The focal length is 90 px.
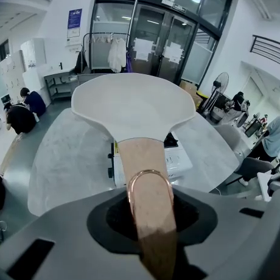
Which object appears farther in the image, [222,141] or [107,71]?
[107,71]

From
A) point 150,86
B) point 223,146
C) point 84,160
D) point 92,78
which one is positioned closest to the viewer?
point 150,86

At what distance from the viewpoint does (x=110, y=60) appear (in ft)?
5.878

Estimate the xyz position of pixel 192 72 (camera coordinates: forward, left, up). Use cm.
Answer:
(237.6, -168.1, 229.6)

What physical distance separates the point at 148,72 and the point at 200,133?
2597 mm

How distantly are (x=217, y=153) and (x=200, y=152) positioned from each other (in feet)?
0.449

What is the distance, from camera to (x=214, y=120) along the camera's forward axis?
7.626ft

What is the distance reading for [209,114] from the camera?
254.2 cm

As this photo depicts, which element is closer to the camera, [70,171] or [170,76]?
[70,171]

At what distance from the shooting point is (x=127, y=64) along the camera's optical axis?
178.2cm

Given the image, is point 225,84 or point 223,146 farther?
point 225,84

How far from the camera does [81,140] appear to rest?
0.395m

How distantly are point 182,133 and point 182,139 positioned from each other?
2.39 inches

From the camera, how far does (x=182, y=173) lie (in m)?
0.309

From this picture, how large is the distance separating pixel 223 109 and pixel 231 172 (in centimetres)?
324.3

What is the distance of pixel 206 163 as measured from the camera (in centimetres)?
39.5

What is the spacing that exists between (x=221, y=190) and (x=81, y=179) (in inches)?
66.01

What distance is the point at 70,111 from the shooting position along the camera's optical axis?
1.761ft

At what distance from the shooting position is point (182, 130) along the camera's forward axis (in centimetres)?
54.9

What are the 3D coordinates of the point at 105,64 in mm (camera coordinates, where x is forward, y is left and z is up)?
(2004, 954, 1987)

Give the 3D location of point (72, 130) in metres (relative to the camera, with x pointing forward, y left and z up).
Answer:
(0.427, 0.348, 0.049)

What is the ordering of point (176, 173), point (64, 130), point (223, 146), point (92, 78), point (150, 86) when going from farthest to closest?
point (92, 78), point (223, 146), point (64, 130), point (176, 173), point (150, 86)

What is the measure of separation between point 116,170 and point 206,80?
377.3 cm
